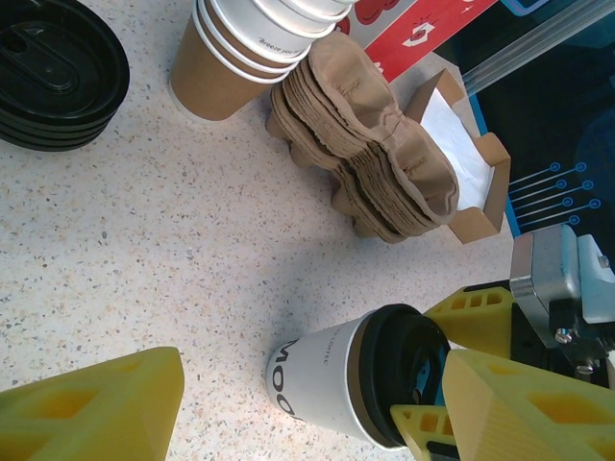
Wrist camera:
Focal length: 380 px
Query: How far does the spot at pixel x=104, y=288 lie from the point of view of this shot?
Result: 0.256m
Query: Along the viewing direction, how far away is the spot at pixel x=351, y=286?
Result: 0.405m
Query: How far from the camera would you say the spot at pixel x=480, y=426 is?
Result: 0.075m
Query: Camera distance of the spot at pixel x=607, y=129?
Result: 0.667m
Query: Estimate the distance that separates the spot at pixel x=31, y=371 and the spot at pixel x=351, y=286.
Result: 0.282m
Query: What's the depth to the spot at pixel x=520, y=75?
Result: 0.787m
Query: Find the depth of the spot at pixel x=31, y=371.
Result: 0.219m
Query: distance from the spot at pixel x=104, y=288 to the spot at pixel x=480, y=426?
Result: 0.252m
